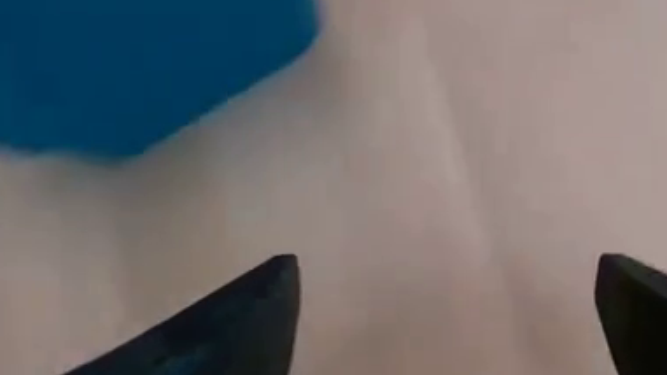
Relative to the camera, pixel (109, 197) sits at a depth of 23.4 centimetres.
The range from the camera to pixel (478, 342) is 19.5 centimetres.
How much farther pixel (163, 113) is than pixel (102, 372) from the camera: 15.4 centimetres.
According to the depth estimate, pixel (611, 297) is 9.3 centimetres from the camera.
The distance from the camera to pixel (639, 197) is 19.2 centimetres.
